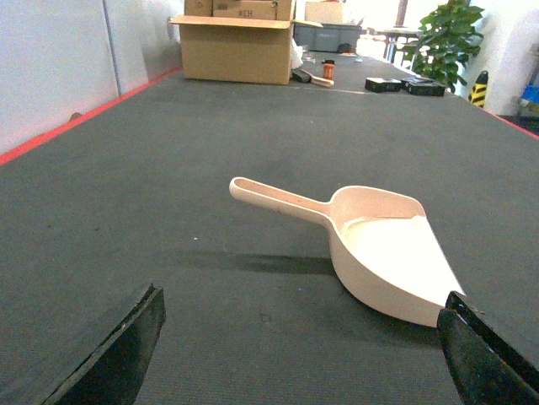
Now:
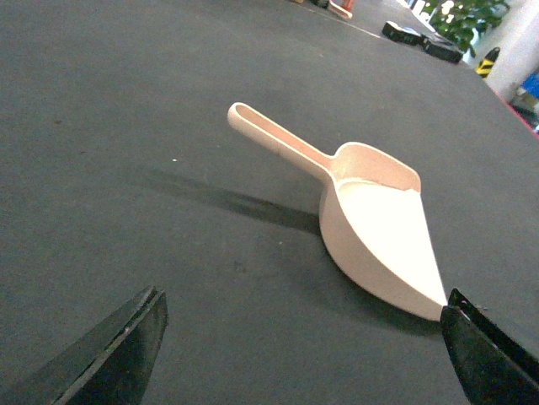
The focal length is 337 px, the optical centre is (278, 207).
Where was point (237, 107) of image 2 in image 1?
[236, 181]
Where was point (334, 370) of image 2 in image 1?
[370, 395]
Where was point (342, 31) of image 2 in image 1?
[327, 97]
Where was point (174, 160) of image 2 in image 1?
[195, 239]
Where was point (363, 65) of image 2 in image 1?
[352, 120]
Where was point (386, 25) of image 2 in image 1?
[367, 82]
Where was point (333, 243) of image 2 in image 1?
[346, 278]
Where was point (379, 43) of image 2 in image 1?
[364, 98]
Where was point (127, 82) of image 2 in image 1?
[148, 185]
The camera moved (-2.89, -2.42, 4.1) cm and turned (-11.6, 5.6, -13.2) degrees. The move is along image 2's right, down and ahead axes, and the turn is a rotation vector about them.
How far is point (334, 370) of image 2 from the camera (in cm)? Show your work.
In image 1: (370, 395)
Lens distortion: small
Corrected for the turn = (370, 395) rotated by (11.6, -5.6, 13.2) degrees = (296, 322)
Disparity in y = 322 − 370 = -48 px
Pixels from centre = 322 − 207 = 115 px
Depth = (focal length × move down − pixels from centre × move ahead) ÷ disparity = (337 × (-2.42) − 115 × 4.1) ÷ (-48) = (-815.54 − 471.5) ÷ (-48) = -1287.04 ÷ (-48) = 26.8 cm
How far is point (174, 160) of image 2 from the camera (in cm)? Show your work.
In image 1: (195, 239)
Lens distortion: small
Corrected for the turn = (195, 239) rotated by (11.6, -5.6, 13.2) degrees = (161, 146)
Disparity in y = 146 − 160 = -14 px
Pixels from centre = 146 − 207 = -61 px
Depth = (focal length × move down − pixels from centre × move ahead) ÷ disparity = (337 × (-2.42) − (-61) × 4.1) ÷ (-14) = (-815.54 − (-250.1)) ÷ (-14) = -565.44 ÷ (-14) = 40.4 cm
